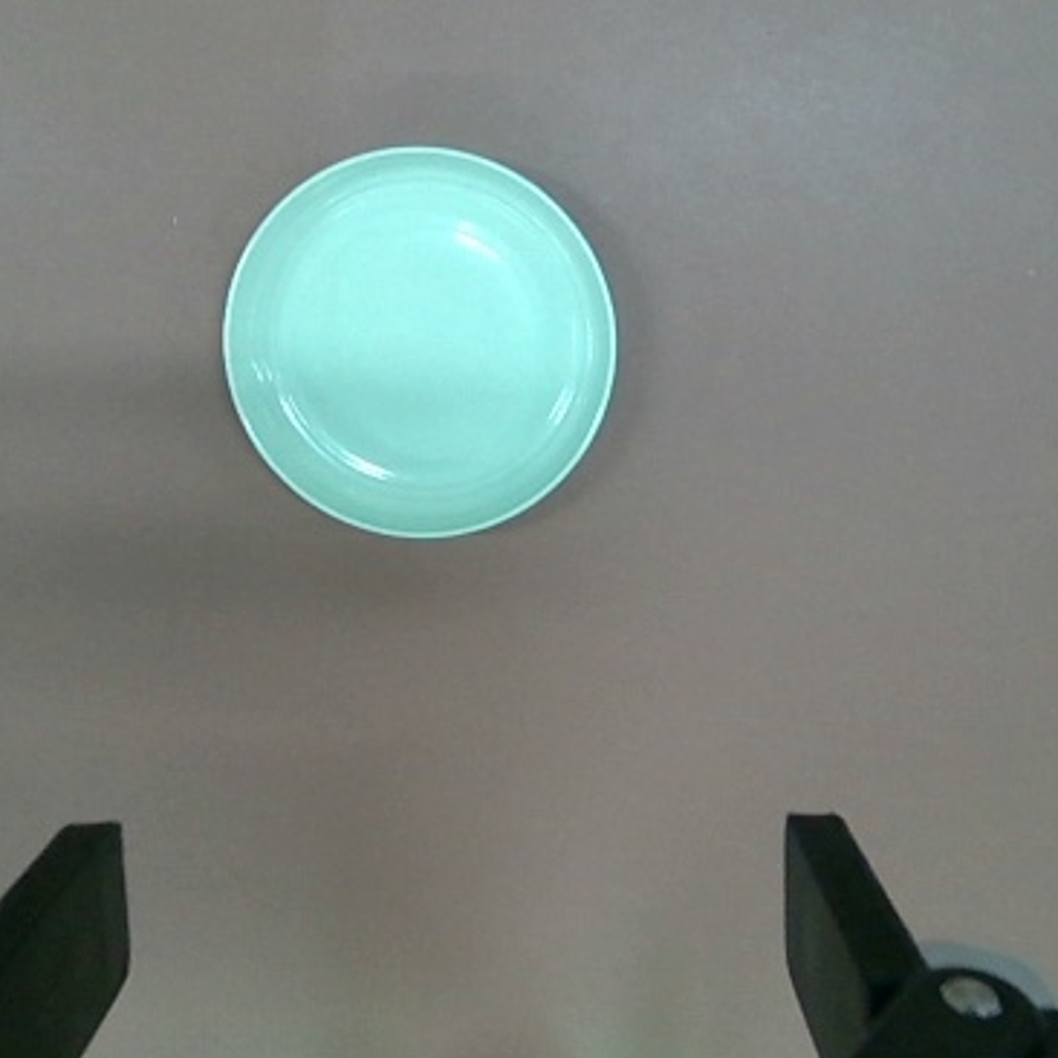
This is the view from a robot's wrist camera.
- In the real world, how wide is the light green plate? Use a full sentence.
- To fit around the light green plate, the fingers should spread 7.8 inches.
